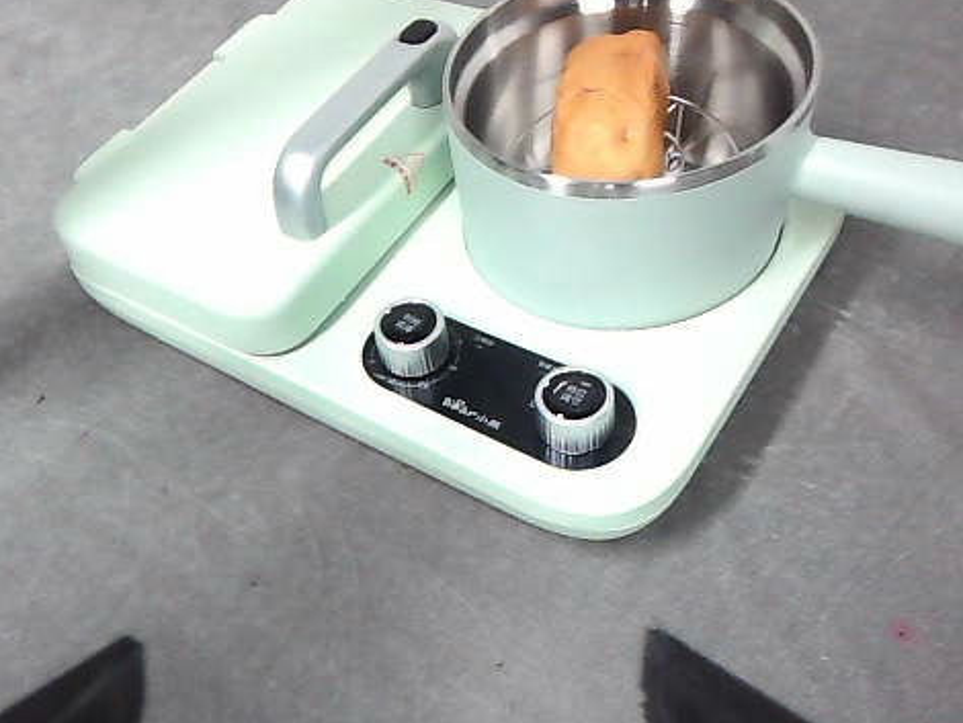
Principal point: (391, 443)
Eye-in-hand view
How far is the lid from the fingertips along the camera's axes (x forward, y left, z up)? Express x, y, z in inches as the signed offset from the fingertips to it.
13.4, 4.5, 5.5

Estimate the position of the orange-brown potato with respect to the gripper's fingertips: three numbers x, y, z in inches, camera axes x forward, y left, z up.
10.4, -3.5, 6.5

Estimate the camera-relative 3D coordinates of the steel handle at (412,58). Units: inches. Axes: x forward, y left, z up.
17.6, -0.4, 7.3

